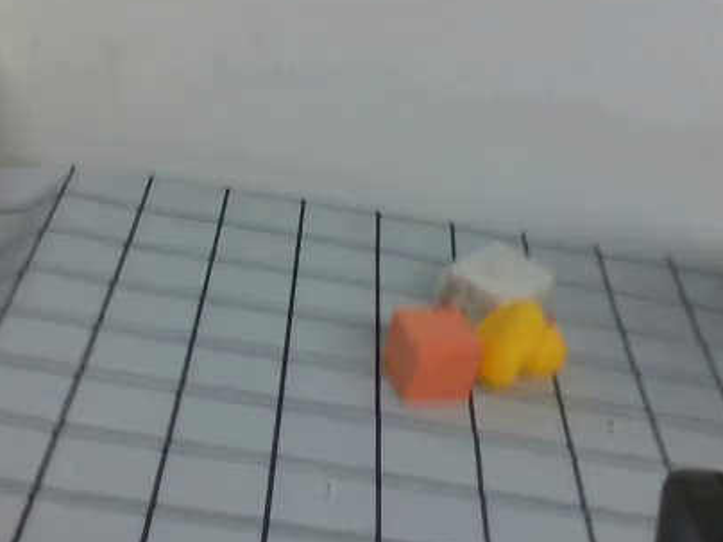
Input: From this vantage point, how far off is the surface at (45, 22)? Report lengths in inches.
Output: 25.4in.
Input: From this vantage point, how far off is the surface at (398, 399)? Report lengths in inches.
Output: 21.1in.
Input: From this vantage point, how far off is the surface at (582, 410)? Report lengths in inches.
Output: 22.1in.
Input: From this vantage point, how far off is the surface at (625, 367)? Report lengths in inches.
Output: 23.8in.
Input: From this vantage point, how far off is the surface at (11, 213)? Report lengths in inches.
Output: 25.1in.
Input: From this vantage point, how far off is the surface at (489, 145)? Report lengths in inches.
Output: 27.4in.
